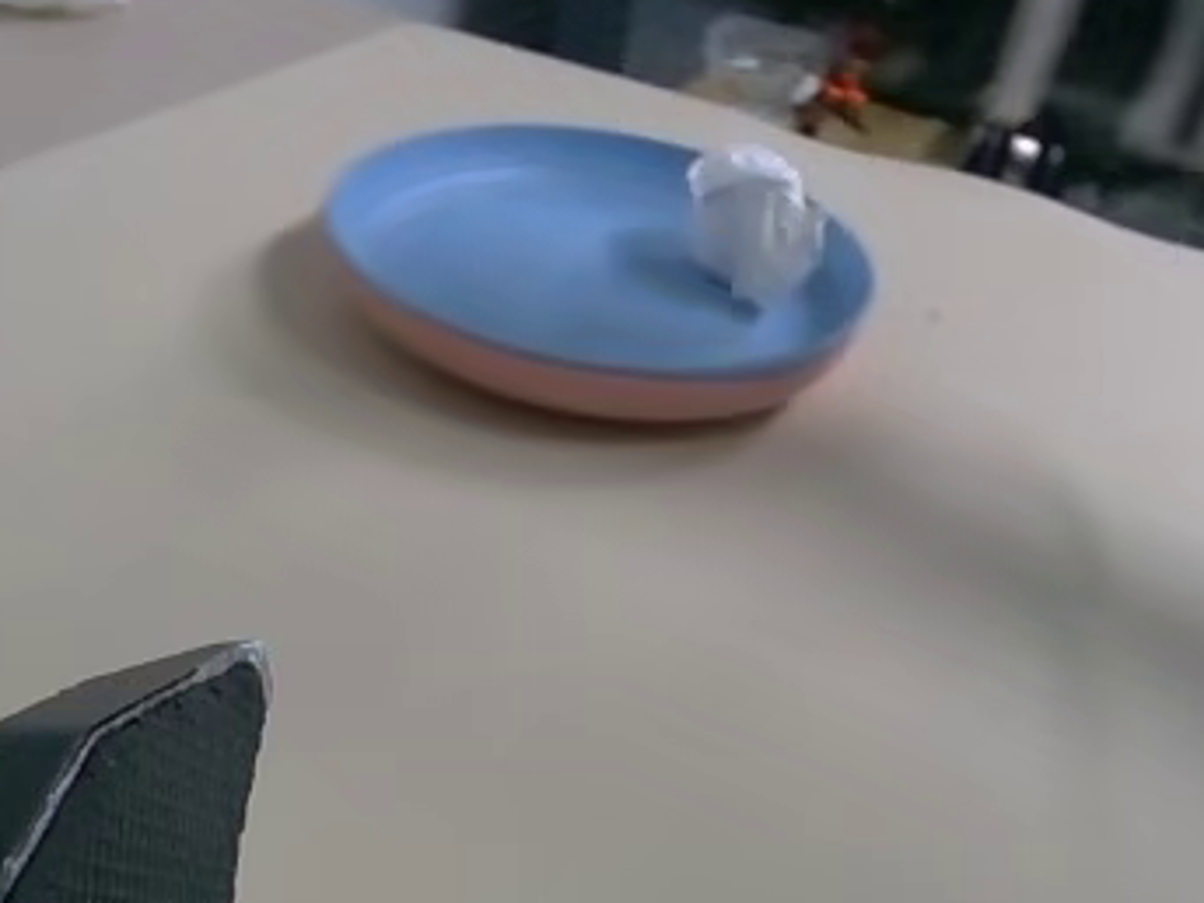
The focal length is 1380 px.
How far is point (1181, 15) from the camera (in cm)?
32.8
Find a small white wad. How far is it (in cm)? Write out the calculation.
Location: (750, 222)
Edge pixels: (695, 161), (806, 273)
Size in the image = √((806 − 695)² + (273 − 161)²) = 158 px
Actual size ≈ 5.7 cm
Depth = focal length × actual size ÷ size in the image = 1380 × 5.7 ÷ 158 = 49.8 cm
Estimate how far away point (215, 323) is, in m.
0.438
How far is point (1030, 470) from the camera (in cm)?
45.5
